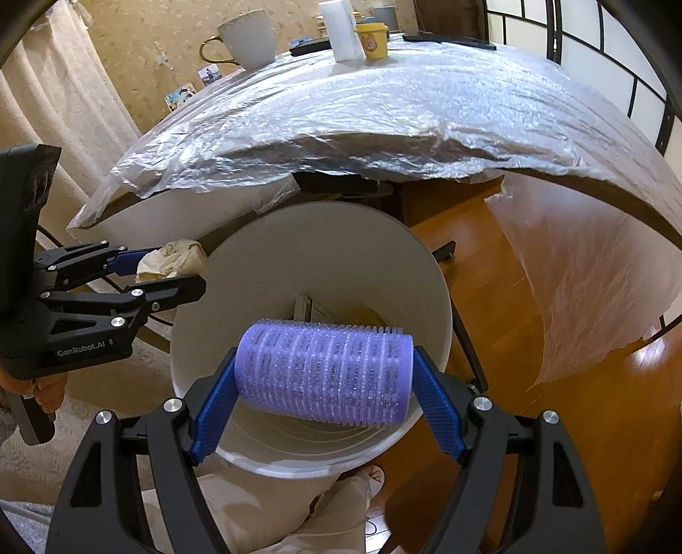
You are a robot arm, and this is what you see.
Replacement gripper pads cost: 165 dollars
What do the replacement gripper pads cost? 165 dollars
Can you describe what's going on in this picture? A gripper holds a ribbed cylinder resembling a hair roller above a round bin, beside a table draped in plastic, while a second gripper holds something crumpled at the left.
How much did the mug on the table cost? I can't tell the mug's price from the photo.
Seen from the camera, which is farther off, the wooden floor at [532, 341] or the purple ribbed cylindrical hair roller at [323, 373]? The wooden floor
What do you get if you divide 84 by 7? It's 12
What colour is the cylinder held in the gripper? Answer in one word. Purple
